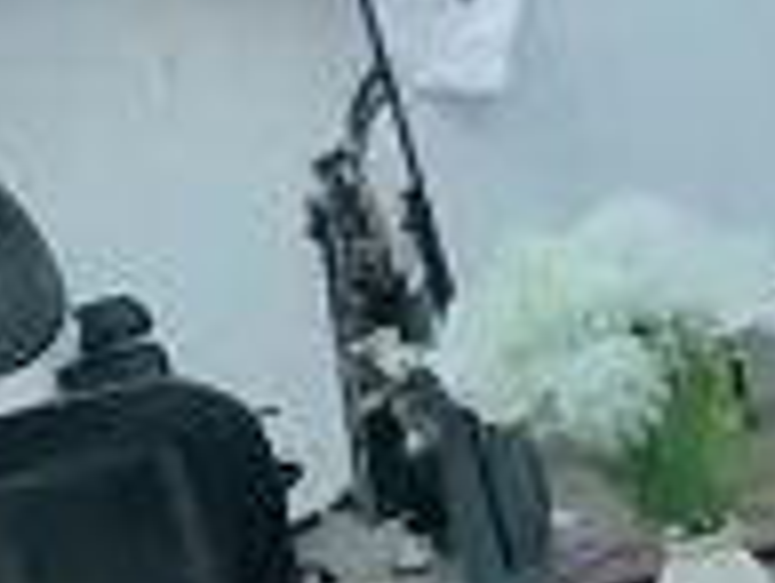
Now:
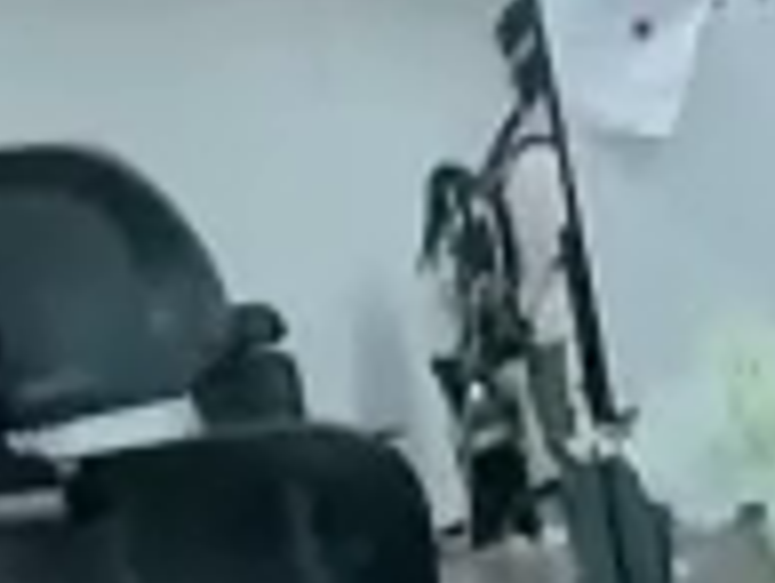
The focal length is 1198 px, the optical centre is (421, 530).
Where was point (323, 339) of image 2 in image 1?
[190, 333]
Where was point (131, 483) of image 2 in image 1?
out of view
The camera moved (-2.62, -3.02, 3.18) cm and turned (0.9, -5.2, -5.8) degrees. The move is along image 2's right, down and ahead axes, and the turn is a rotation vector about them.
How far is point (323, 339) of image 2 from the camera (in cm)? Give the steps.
Same point in image 1: (190, 333)
Lens distortion: small
Corrected for the turn = (190, 333) rotated by (-0.9, 5.2, 5.8) degrees = (321, 338)
Shift in x = 321 - 323 = -2 px, too small to triangulate
Depth by eye ~ 454.6 cm
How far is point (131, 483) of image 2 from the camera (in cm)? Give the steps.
Same point in image 1: out of view, so can't triangulate
Depth by eye ~ 78.7 cm
